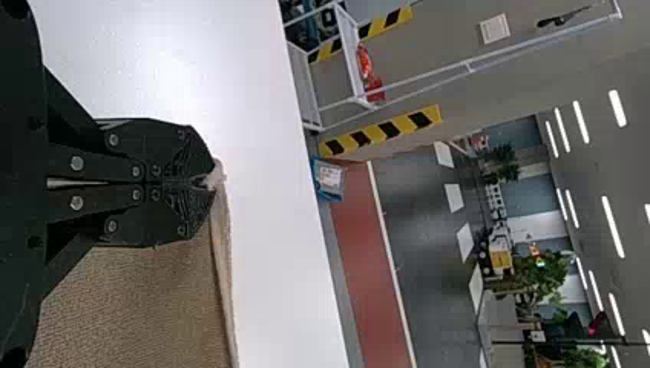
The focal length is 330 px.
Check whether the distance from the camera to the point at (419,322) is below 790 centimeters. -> Yes.
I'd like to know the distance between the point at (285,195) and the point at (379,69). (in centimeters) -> 174.9 centimeters.
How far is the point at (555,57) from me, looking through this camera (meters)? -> 1.551 meters.
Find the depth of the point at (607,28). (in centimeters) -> 145.4 centimeters.
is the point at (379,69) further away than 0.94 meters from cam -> Yes.
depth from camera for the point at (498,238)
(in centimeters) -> 800.6 centimeters.
